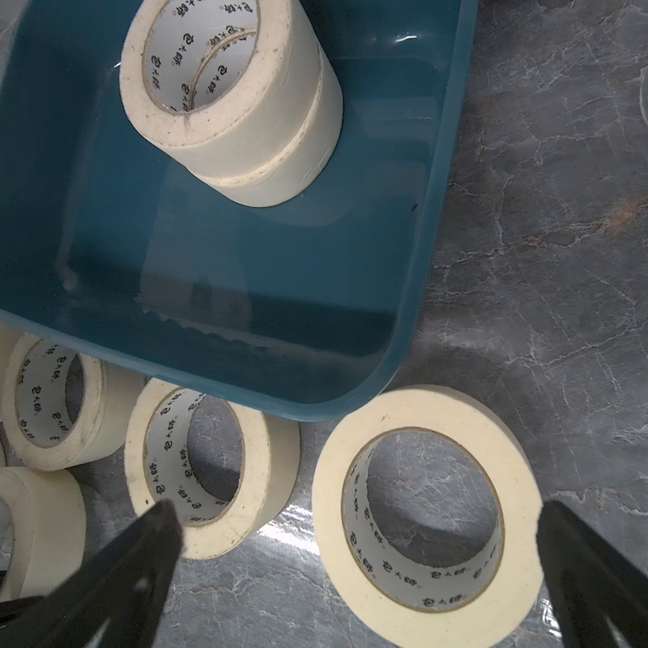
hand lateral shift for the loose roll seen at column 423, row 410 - 0.033 meters to the right.
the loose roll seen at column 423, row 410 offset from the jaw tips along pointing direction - 0.081 meters.
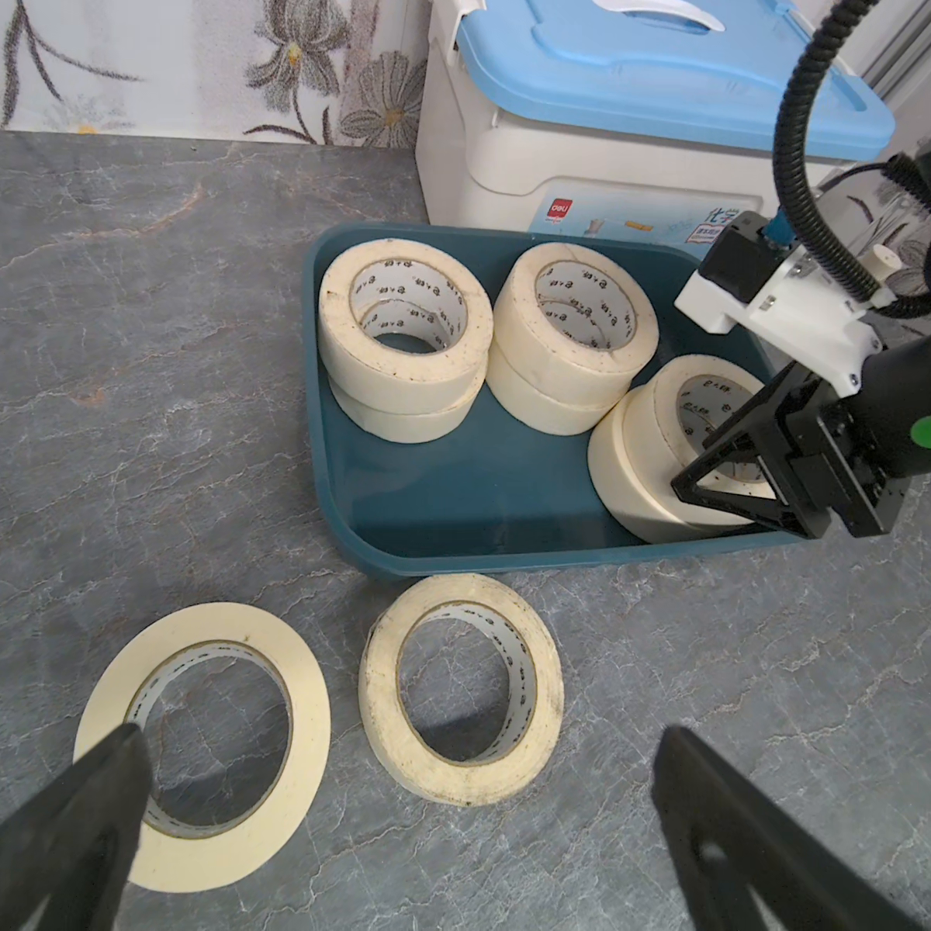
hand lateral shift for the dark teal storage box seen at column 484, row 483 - 0.065 meters to the right.
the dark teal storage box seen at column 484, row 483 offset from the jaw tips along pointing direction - 0.270 meters.
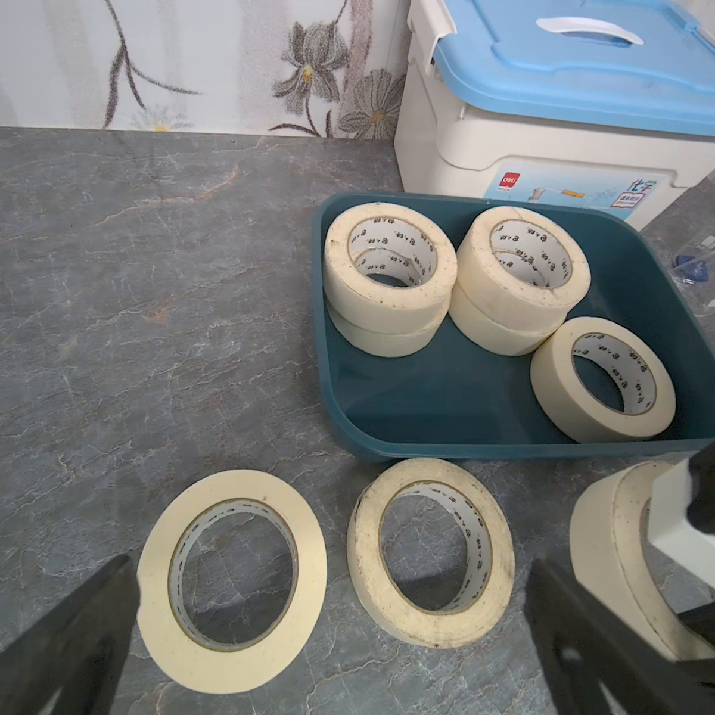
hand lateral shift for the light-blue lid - 0.247 meters to the right.
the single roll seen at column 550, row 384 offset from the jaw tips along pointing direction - 0.249 meters.
